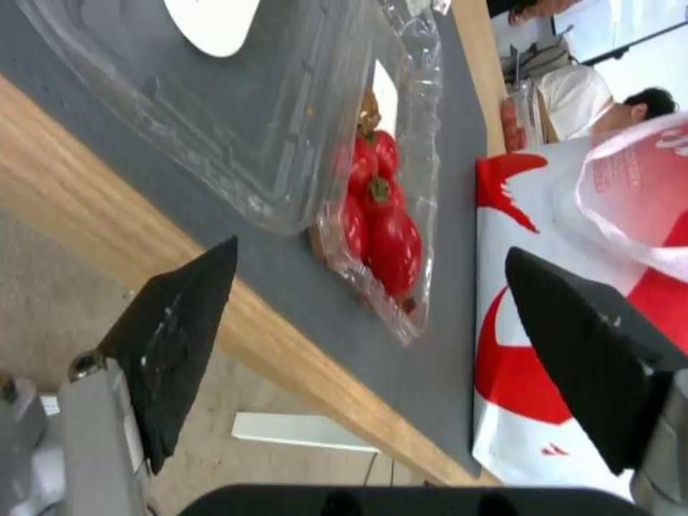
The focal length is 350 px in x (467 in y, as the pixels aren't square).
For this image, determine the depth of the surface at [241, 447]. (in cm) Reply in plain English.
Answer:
103.1 centimetres from the camera.
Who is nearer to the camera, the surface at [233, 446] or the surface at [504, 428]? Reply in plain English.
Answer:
It's the surface at [504, 428].
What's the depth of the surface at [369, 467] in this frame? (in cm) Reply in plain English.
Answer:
Roughly 157.4 centimetres.
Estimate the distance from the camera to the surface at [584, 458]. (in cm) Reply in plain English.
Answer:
29.9 centimetres from the camera.
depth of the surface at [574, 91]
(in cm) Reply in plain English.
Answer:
It's about 193.2 centimetres away.
